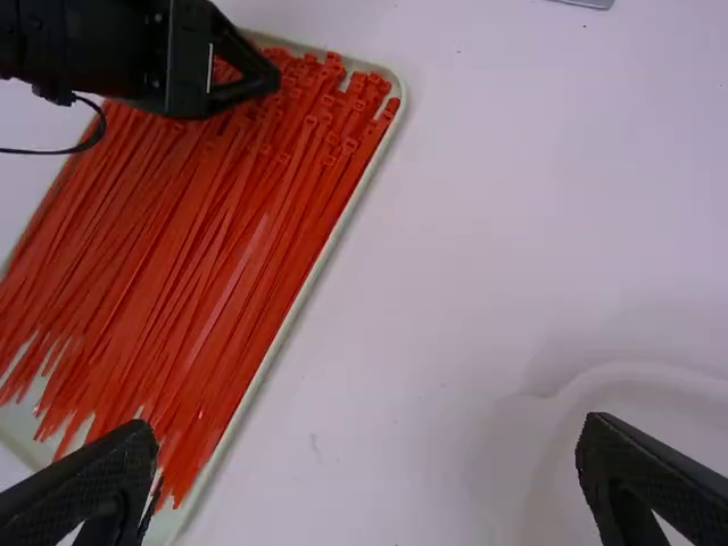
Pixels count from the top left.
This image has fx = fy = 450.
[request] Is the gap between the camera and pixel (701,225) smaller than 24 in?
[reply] Yep
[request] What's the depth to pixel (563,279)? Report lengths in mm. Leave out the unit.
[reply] 267
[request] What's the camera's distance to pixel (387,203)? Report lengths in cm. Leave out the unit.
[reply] 30.9
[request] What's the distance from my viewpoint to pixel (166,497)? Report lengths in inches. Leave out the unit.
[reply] 11.4
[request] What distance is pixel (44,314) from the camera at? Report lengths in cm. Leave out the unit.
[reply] 35.5
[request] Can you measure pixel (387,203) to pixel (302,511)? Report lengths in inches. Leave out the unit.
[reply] 8.1
